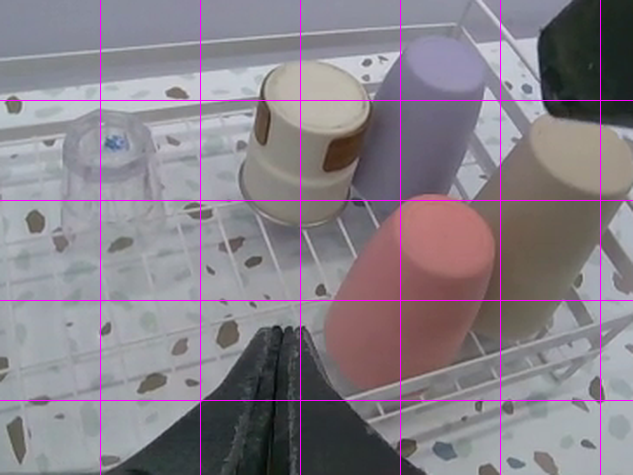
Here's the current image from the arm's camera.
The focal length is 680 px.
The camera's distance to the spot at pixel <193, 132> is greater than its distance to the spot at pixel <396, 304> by 0.214m.
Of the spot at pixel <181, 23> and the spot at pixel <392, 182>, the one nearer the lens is the spot at pixel <392, 182>.
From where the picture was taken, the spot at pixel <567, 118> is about 0.090m away.
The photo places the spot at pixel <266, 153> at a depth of 0.411m.
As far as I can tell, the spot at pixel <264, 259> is 0.486m from the camera.
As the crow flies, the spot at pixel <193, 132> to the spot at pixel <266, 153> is 0.157m.
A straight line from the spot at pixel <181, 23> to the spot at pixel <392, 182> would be 0.253m long.
